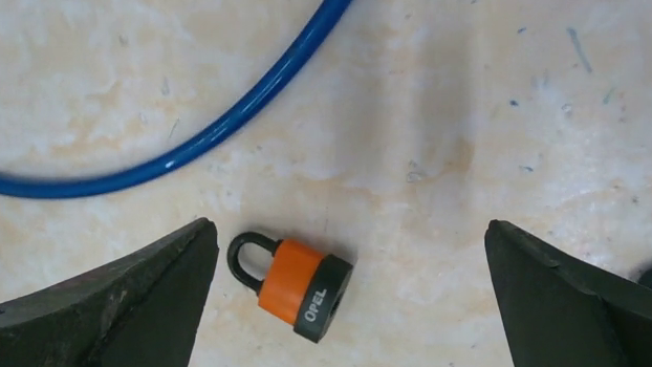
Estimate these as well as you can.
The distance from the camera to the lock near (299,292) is 24.4 cm.
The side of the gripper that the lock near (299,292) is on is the left.
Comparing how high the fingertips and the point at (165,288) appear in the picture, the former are higher.
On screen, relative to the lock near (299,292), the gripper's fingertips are higher.
